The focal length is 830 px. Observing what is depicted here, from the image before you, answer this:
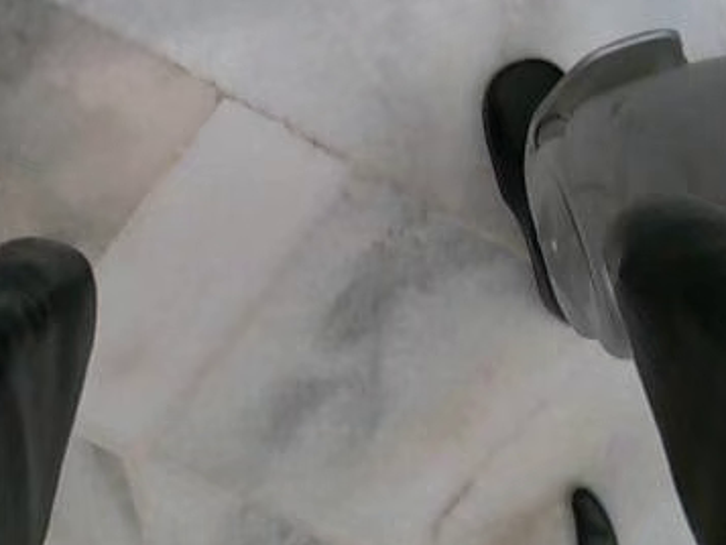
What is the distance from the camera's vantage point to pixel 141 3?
23.12 inches

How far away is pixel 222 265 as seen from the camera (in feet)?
2.067

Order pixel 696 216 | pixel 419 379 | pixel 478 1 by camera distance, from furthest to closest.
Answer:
pixel 419 379 > pixel 478 1 > pixel 696 216

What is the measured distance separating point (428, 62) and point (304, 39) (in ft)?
0.297

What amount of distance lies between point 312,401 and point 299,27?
0.285 metres

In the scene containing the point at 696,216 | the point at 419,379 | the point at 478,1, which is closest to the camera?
the point at 696,216

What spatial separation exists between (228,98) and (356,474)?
310 mm

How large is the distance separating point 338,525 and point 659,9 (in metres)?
0.458

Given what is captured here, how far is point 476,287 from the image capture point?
0.621 m

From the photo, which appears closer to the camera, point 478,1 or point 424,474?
point 478,1

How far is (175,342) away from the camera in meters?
0.648

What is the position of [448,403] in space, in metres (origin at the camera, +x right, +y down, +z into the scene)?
(0.065, 0.100, 0.645)

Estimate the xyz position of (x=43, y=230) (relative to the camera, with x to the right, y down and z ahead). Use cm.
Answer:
(-25.0, -3.2, 63.1)

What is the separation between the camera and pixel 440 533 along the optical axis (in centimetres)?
67.2

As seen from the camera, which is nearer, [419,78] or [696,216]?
[696,216]

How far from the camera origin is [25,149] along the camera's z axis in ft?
2.024

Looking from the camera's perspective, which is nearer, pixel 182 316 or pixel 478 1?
pixel 478 1

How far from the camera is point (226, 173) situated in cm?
61.3

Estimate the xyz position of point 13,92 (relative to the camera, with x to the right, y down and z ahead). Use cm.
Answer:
(-26.7, -13.7, 60.7)

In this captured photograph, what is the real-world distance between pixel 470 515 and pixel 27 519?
2.036 ft

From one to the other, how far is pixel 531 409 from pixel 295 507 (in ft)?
0.667

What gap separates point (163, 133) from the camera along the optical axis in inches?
23.96

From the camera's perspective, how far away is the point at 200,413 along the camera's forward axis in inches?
26.01
